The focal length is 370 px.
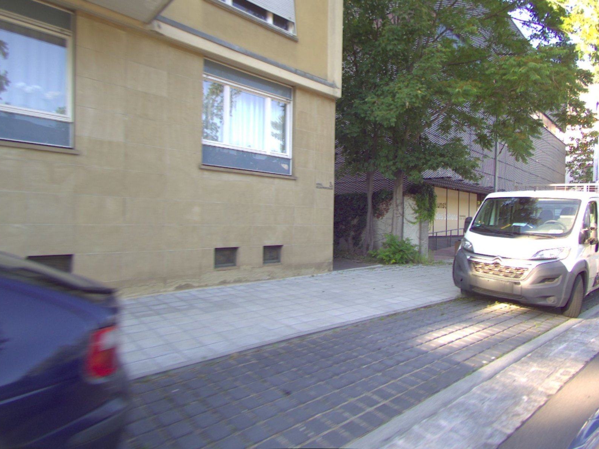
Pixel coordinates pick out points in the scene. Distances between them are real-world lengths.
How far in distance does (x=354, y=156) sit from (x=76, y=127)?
8906mm

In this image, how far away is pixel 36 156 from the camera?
5.62 metres

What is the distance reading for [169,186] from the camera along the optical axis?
273 inches

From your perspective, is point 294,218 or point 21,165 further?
point 294,218

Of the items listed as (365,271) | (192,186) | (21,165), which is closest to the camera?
(21,165)

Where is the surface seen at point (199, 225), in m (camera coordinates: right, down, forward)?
(-1.95, 0.02, 7.34)

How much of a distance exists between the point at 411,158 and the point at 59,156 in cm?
842

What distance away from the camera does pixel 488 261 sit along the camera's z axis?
6.48m

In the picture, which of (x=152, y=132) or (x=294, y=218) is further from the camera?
(x=294, y=218)

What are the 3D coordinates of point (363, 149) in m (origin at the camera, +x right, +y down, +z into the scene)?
(2.25, -2.54, 12.93)

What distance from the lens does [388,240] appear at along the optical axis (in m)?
11.9

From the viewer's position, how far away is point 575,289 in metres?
5.82

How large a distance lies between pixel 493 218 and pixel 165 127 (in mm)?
7073

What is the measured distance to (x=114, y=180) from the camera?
6.34 m

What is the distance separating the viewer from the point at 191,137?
7.20 metres

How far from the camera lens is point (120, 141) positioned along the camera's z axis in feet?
21.0

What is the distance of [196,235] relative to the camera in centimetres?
733

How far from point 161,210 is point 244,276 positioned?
223 centimetres

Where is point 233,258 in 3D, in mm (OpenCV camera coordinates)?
(-1415, 702, 8047)

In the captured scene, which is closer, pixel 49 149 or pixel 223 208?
pixel 49 149

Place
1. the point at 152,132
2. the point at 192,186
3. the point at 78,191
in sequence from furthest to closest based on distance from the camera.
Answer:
the point at 192,186
the point at 152,132
the point at 78,191

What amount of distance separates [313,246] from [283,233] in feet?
3.37

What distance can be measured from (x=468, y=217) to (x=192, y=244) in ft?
18.7
